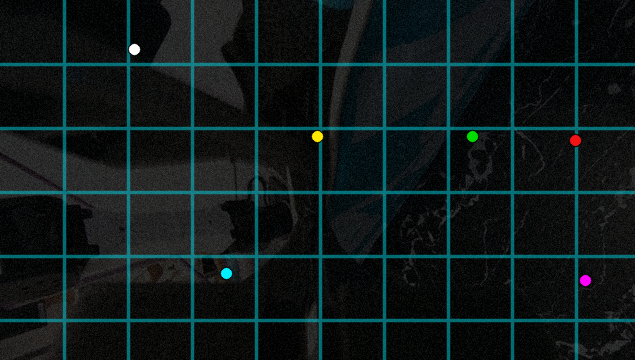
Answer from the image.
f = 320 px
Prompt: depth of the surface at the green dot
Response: about 279 millimeters

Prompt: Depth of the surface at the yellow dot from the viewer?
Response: about 105 millimeters

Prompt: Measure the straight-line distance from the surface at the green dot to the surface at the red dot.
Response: about 75 millimeters

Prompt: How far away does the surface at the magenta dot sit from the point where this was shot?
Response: about 229 millimeters

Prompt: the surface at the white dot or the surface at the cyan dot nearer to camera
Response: the surface at the white dot

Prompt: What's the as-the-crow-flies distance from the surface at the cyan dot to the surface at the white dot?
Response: about 1041 millimeters

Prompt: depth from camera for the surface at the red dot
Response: about 217 millimeters

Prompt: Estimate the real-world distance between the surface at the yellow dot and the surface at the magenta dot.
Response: about 244 millimeters

